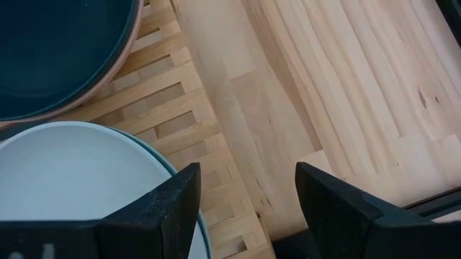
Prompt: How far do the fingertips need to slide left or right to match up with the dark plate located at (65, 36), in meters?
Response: 0.14 meters left, approximately.

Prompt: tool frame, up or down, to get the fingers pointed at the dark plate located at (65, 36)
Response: The gripper should go up.

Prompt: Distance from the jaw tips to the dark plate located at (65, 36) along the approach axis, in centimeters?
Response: About 10 centimeters along the axis.

